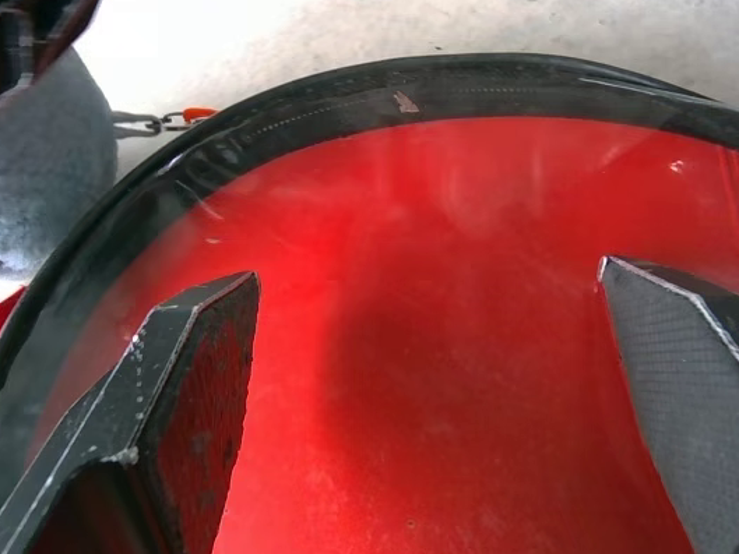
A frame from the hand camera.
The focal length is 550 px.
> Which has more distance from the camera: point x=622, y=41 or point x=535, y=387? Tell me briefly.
Farther: point x=622, y=41
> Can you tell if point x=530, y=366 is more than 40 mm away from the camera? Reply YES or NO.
YES
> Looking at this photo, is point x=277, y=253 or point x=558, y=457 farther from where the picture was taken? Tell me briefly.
Point x=277, y=253 lies farther out.
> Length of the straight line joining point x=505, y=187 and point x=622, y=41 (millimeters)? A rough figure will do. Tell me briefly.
Roughly 63 mm.
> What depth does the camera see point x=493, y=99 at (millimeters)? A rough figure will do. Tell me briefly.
It's 133 mm away.
